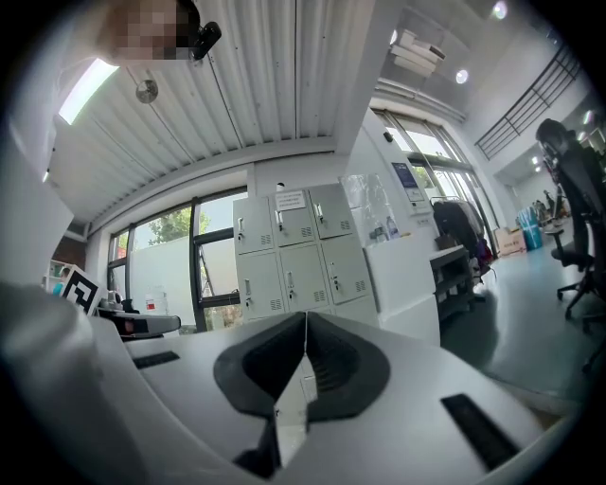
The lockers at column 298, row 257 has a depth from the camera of 97.3 centimetres.
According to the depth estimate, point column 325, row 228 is 102.6 centimetres from the camera.
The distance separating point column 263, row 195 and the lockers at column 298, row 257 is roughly 56.6 centimetres.
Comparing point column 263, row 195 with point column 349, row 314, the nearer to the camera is point column 349, row 314.
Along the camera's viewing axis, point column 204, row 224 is 179.9 centimetres out.
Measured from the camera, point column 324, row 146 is 170.4 centimetres away.
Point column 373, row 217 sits 110.9 centimetres from the camera.
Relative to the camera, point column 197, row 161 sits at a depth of 156.3 centimetres.
